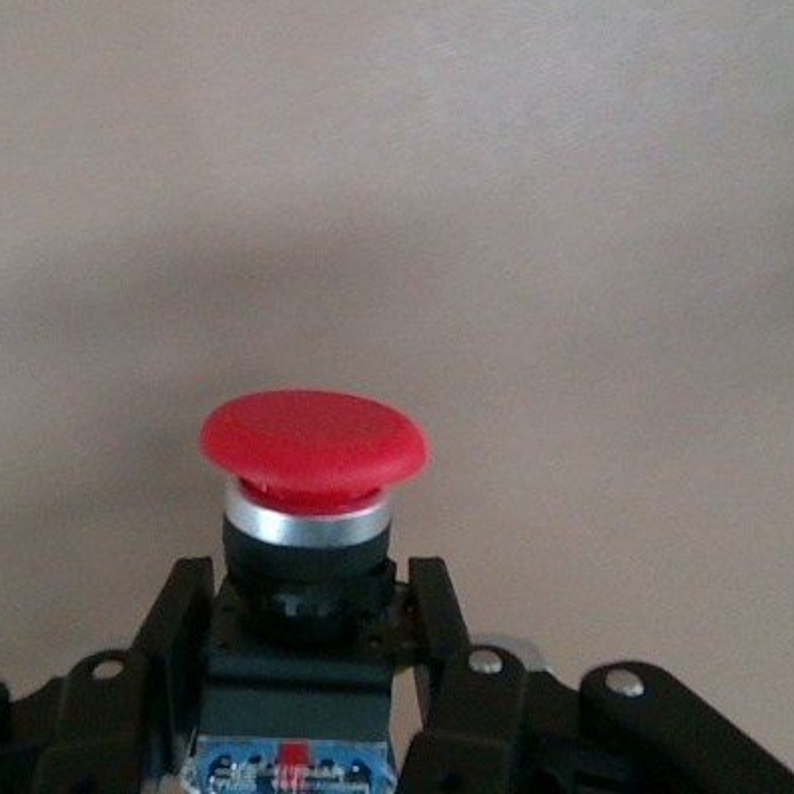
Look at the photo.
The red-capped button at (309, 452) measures 3.6 cm across.
